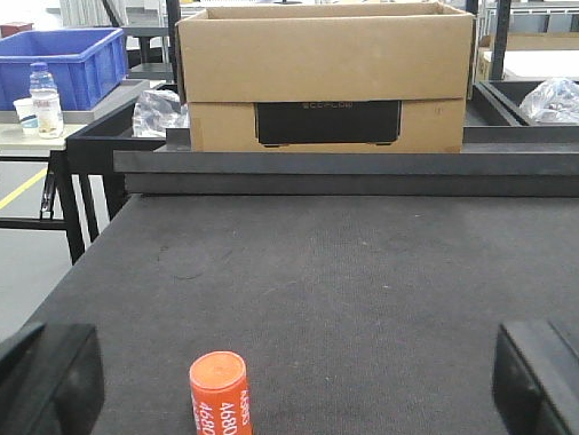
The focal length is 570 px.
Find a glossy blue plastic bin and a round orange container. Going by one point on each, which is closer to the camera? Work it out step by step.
Glossy blue plastic bin: pixel (85, 58), depth ≈ 156.2 cm
Round orange container: pixel (217, 374), depth ≈ 45.9 cm
Comparison: 45.9 < 156.2
Answer: round orange container
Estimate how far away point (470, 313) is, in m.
0.664
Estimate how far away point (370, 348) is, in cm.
60.7
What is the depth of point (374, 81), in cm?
92.3
